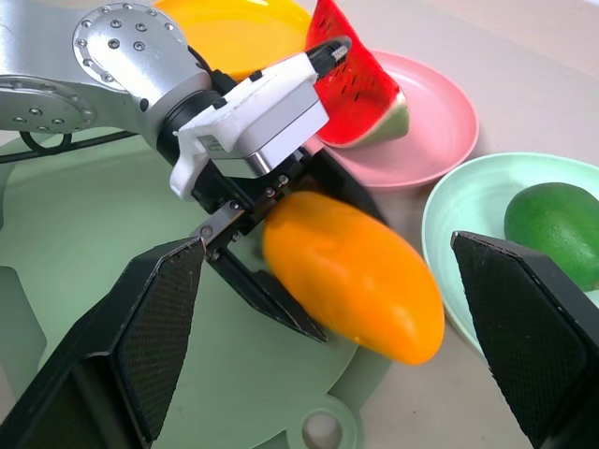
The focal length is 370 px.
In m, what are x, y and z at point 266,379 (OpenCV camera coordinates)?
(-0.014, 0.081, 0.192)

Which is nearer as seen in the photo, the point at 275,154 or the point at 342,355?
the point at 275,154

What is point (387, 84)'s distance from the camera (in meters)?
0.241

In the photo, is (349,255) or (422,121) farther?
(422,121)

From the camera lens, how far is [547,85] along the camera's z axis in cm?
37.8

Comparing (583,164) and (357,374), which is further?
(583,164)

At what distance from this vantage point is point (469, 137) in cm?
30.2

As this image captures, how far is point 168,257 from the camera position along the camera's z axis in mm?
79

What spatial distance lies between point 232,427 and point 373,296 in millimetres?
96

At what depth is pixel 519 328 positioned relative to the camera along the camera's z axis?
7.2 centimetres

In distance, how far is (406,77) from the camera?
0.358 metres

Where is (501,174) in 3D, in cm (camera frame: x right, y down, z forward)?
(16.2, -3.9, 28.7)

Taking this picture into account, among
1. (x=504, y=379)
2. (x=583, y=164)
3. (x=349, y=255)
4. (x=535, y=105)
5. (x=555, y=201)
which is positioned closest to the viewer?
(x=504, y=379)

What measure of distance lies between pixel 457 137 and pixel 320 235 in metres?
0.191

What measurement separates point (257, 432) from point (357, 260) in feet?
0.319

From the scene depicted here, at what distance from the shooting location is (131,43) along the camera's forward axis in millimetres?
185

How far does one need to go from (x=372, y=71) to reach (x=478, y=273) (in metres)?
0.202

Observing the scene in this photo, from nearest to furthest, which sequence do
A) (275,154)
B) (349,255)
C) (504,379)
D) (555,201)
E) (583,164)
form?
(504,379), (275,154), (349,255), (555,201), (583,164)

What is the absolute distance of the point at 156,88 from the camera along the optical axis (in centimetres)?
18.3

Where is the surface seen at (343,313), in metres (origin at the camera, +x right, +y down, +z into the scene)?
(0.023, 0.041, 0.169)

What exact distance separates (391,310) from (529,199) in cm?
14.0

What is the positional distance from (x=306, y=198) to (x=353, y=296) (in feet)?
0.204

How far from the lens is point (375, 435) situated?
17.8 centimetres
